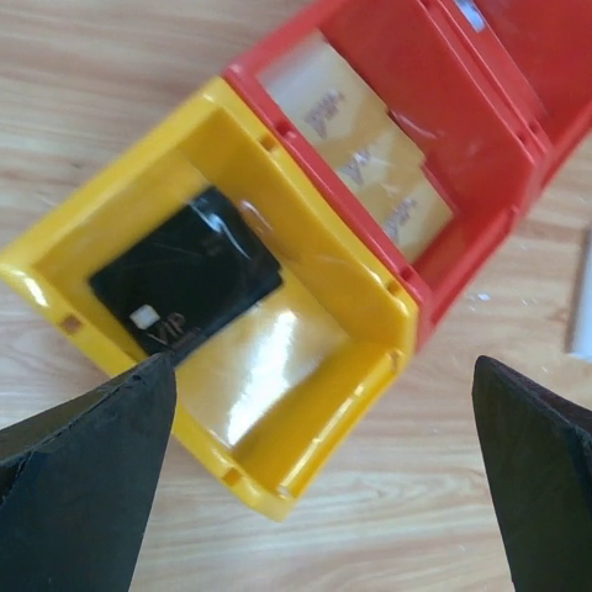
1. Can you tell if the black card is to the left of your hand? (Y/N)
Y
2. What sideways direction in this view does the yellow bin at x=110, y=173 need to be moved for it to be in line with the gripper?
Right
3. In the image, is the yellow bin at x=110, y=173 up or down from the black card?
Up
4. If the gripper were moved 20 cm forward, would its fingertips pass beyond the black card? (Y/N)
Y
